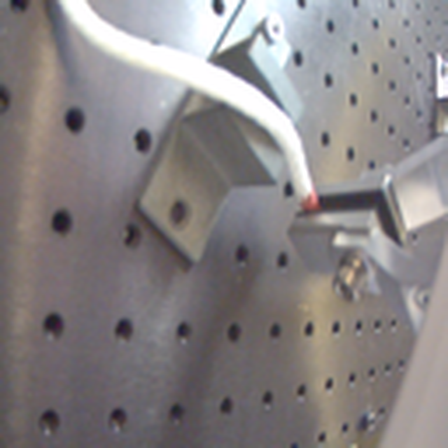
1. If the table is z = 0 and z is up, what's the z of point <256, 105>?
3.7 cm
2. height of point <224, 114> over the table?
2.7 cm
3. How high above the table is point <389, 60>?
0.0 cm
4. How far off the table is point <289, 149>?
3.6 cm
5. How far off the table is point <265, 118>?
3.7 cm
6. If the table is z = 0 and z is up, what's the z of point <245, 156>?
2.3 cm
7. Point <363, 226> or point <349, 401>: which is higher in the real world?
Point <363, 226>
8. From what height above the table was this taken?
11.6 cm
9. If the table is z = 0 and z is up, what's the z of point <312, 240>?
3.7 cm
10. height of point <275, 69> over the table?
2.8 cm
